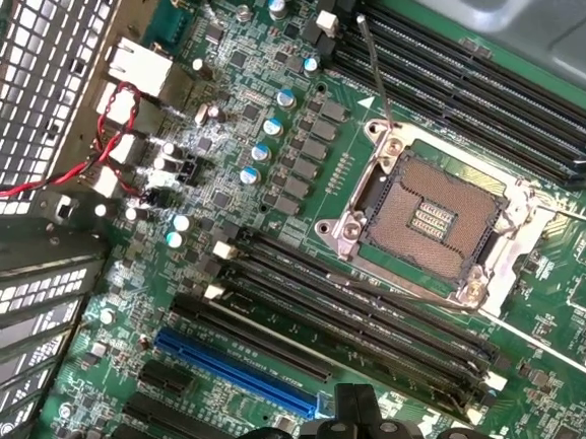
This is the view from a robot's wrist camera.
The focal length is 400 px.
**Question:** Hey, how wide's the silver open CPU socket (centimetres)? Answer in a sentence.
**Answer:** It measures about 8.6 cm.

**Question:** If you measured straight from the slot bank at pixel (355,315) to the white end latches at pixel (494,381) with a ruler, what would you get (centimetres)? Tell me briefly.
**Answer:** Around 7.4 cm.

